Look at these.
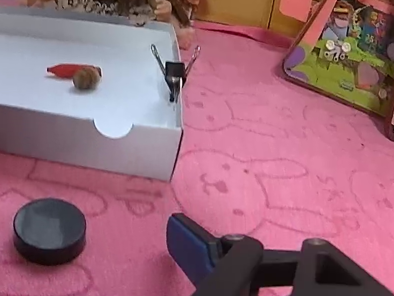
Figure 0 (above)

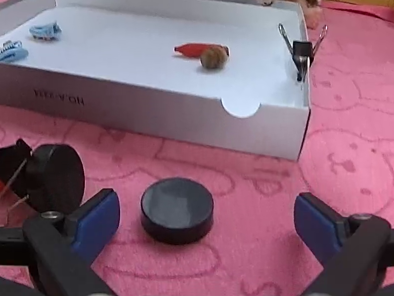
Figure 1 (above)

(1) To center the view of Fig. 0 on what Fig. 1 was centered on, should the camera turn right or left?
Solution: left
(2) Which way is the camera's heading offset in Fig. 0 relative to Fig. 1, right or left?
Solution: right
